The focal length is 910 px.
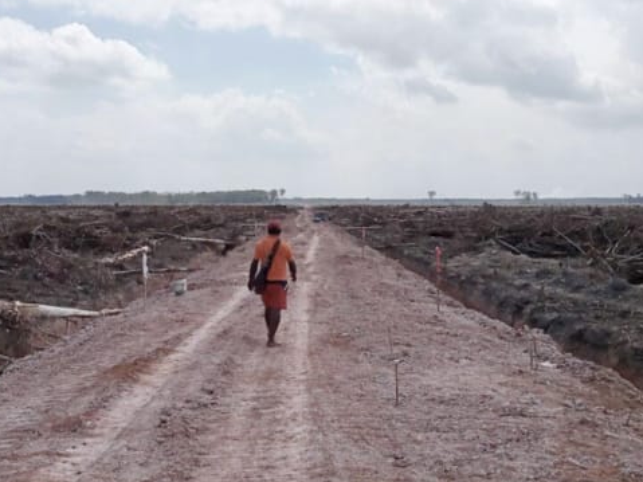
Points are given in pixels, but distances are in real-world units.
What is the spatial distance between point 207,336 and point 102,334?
83.6 inches

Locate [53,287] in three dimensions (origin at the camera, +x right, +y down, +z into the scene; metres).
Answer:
(-6.10, 1.07, 20.41)

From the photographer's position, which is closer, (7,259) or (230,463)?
(230,463)

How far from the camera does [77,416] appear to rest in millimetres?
9057

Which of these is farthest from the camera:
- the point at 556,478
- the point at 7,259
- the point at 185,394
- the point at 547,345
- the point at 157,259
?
the point at 157,259

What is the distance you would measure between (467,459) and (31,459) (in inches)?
145

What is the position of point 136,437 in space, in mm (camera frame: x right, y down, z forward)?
(-1705, 1805, 8335)

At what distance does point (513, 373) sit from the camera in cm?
1208

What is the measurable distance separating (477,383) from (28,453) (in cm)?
565

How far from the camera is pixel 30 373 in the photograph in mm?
12124

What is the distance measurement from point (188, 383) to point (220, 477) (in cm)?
360

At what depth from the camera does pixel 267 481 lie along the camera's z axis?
7.08 meters

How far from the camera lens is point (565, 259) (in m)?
30.3

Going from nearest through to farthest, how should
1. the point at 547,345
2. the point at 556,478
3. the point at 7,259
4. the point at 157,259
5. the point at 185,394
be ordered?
the point at 556,478, the point at 185,394, the point at 547,345, the point at 7,259, the point at 157,259

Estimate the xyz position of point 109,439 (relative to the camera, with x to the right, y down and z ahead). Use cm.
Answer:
(-193, 181, 824)

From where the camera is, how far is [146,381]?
1073cm

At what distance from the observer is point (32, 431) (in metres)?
8.60

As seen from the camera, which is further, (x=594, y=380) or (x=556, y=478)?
(x=594, y=380)

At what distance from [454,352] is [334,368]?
8.29 feet

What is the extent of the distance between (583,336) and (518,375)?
17.3 ft

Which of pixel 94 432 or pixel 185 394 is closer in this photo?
pixel 94 432

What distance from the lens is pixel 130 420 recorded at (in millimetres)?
8919

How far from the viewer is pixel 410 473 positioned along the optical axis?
739 cm
